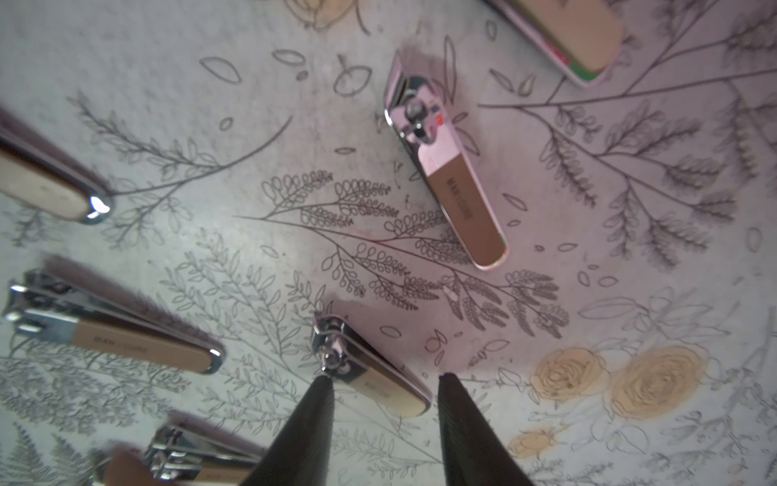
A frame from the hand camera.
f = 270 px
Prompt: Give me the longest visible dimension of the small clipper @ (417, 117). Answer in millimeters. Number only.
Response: 59

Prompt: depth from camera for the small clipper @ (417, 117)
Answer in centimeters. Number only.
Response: 6.1

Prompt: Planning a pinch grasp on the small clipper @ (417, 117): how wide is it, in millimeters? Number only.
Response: 11

